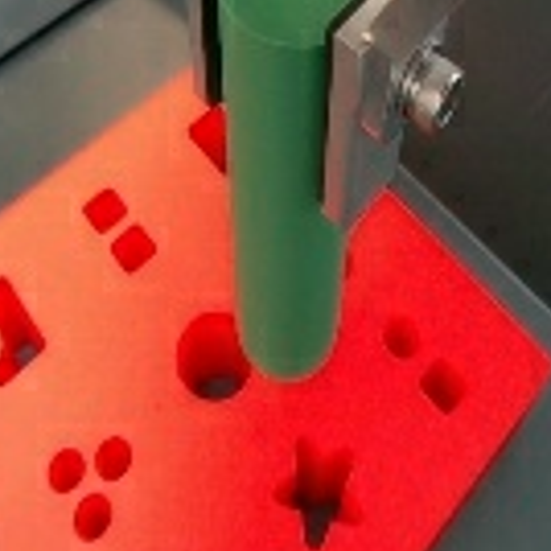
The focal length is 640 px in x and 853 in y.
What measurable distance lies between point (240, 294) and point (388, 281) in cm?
15.6

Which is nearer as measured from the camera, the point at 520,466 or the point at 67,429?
the point at 67,429

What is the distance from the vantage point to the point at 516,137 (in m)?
0.351

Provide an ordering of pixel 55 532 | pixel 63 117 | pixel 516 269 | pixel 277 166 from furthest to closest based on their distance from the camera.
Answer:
pixel 63 117 > pixel 516 269 > pixel 55 532 > pixel 277 166

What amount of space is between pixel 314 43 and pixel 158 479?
19.0cm

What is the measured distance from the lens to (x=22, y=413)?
27.6 cm

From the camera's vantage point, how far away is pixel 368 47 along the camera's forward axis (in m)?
0.102

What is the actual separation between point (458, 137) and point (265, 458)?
0.193 meters

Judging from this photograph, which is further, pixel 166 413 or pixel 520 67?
pixel 520 67

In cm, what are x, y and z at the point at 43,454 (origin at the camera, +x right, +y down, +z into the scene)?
(-9.8, 5.7, 26.9)

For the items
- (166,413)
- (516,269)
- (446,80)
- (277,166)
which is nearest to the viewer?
(446,80)

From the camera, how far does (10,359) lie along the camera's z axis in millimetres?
296

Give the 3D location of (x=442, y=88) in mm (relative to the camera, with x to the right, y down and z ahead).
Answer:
(27, -23, 105)

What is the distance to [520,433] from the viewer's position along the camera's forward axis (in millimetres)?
336

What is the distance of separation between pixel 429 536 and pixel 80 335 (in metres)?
0.166

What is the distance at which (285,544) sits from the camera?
0.258m

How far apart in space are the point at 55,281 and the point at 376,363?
0.155 m

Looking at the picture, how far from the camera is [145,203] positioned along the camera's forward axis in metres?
0.328

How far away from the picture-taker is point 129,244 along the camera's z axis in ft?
1.063

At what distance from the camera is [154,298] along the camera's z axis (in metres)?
0.304

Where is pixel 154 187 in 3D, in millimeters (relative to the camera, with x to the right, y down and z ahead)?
(-63, -35, 333)

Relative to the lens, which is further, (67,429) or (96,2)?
(96,2)

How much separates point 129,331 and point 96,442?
42mm
